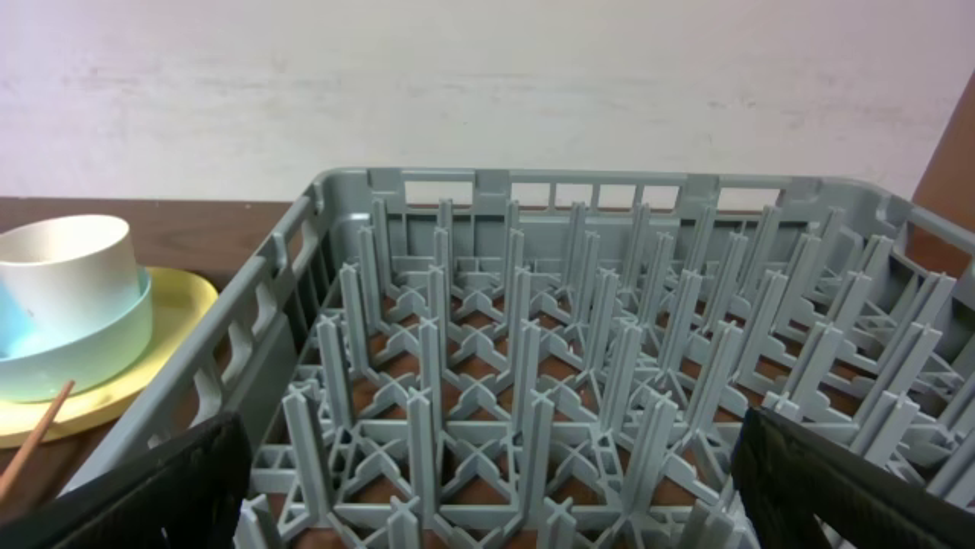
- Would a gripper entering from the right border of the photo reach the chopstick near (35,436) sooner than one entering from the left border?
- no
- If I tell the robot to shift its gripper rightward in the camera frame, will that help it reach the chopstick near (35,436)?
- no
